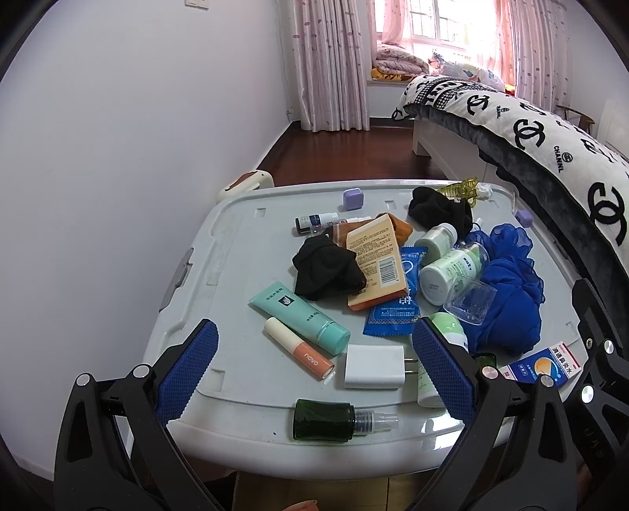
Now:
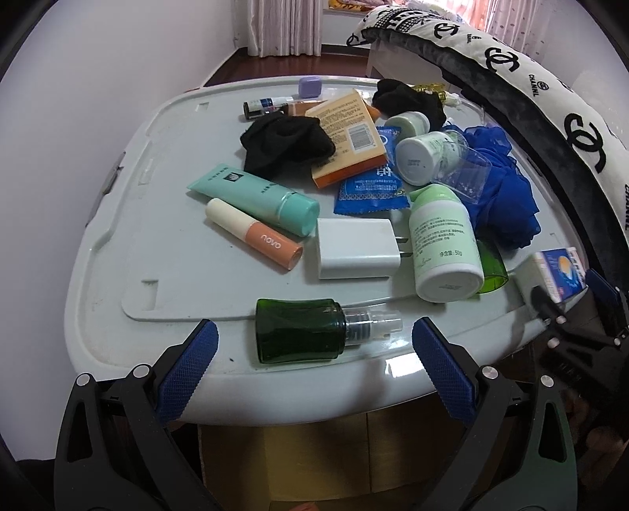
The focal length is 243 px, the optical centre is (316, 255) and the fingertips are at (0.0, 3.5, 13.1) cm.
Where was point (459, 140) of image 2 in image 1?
[479, 254]
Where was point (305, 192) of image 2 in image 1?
[342, 314]
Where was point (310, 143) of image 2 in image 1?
[347, 278]
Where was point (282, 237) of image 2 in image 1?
[320, 356]
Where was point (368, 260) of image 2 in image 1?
[380, 379]
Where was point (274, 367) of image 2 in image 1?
[303, 442]
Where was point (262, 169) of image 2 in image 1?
[309, 294]
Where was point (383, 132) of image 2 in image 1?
[411, 256]
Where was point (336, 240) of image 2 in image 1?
[359, 363]
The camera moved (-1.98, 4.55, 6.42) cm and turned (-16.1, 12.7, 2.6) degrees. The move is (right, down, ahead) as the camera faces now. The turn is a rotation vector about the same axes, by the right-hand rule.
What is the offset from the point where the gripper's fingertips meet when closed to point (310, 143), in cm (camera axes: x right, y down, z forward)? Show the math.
Same point in image 1: (347, 278)
Lens distortion: too large to triangulate
Estimated depth ≈ 18.7 cm
Right of the camera ≈ -0.5 cm
Down from the camera ≈ -9.3 cm
Offset = (right, down, depth) − fingertips = (-0.5, -9.3, 18.7) − (0.0, 3.5, 13.1) = (-0.5, -12.8, 5.6) cm
If I closed now, would that point be between the fingertips? no
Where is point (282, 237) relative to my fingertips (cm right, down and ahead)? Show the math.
Same point in image 1: (320, 356)
Lens distortion: too large to triangulate
Estimated depth ≈ 16.4 cm
Right of the camera = (x − centre x) × depth / focal length = (282 − 316) × 16.4 / 243 = -2.3 cm
Down from the camera = (y − centre y) × depth / focal length = (237 − 255) × 16.4 / 243 = -1.2 cm
Offset = (right, down, depth) − fingertips = (-2.3, -1.2, 16.4) − (0.0, 3.5, 13.1) = (-2.3, -4.7, 3.3) cm
If I closed now, would that point be between the fingertips? no
